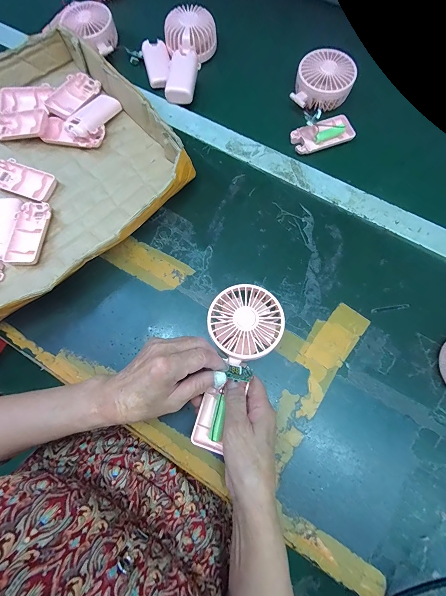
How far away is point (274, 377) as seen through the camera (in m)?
0.336

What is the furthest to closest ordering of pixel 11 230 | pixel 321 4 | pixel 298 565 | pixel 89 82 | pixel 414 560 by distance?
pixel 298 565
pixel 321 4
pixel 89 82
pixel 11 230
pixel 414 560

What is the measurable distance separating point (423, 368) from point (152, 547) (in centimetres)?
34.7

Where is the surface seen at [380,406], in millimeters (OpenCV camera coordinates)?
(187, 129, 325)

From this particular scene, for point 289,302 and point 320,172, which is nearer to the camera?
point 289,302

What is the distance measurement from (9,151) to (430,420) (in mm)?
700

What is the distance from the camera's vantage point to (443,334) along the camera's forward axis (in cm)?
35.0

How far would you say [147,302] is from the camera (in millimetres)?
366

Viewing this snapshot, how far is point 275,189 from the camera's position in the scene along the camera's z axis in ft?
1.343

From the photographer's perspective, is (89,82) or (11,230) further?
(89,82)

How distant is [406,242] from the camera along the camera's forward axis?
38.0 centimetres

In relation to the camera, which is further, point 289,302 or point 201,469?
point 289,302

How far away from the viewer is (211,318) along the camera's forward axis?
314 millimetres

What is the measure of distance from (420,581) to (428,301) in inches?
11.85

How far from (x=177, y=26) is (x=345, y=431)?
2.225 feet

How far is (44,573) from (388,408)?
347mm

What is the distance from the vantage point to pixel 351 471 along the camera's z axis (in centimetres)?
30.6

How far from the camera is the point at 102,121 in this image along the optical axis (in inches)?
16.80

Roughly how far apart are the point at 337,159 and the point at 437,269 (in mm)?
221

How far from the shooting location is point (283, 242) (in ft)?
1.275

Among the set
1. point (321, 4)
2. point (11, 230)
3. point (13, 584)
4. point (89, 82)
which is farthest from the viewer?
point (321, 4)

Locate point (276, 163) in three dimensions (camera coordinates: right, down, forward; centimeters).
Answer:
(8.1, -20.6, 41.8)

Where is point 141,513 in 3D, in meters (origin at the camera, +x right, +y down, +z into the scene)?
(-0.079, 0.208, 0.266)
